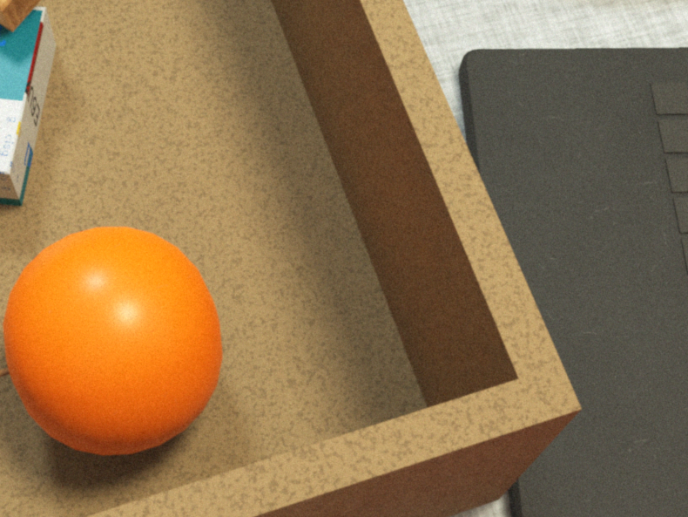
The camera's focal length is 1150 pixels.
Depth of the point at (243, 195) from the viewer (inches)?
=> 18.9 inches.
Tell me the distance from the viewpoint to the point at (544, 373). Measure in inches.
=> 13.2 inches.
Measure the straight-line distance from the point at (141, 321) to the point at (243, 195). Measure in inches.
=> 4.7 inches.
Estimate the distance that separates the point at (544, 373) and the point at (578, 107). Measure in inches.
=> 7.8 inches.
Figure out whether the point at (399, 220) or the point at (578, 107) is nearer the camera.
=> The point at (399, 220).
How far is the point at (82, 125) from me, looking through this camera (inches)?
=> 19.2 inches.
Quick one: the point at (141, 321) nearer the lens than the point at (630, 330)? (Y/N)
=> Y.
